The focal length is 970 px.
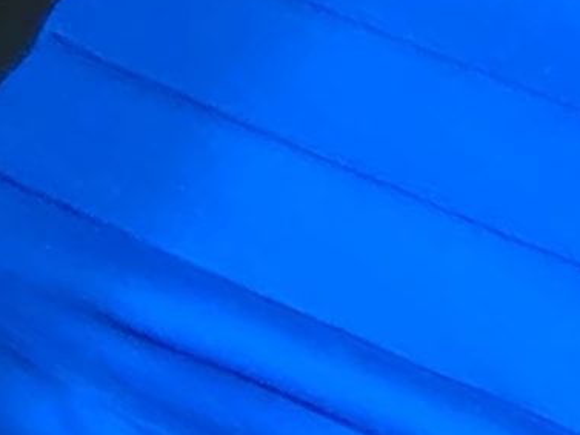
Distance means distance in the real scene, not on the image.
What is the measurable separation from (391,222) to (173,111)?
0.509 ft

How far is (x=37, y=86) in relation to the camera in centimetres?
59.8

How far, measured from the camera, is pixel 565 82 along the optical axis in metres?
0.651

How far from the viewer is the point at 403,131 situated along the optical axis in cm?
64.2

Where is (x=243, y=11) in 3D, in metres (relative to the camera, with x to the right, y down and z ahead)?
(-0.031, -0.134, 0.642)

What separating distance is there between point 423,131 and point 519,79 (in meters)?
0.074

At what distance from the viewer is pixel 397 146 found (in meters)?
0.639

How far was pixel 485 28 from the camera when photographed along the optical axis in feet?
2.154

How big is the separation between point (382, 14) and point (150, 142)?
0.177 meters

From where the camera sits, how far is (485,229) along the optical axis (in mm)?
619

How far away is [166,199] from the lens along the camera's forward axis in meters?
0.619

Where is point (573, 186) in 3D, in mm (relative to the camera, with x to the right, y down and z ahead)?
(177, -19, 627)

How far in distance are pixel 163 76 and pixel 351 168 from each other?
0.133m

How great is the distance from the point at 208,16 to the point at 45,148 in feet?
0.448

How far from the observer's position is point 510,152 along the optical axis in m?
0.638

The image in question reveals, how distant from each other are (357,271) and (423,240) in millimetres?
46

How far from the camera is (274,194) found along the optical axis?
62.5 cm

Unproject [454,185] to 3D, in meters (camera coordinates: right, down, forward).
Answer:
(0.104, -0.020, 0.630)
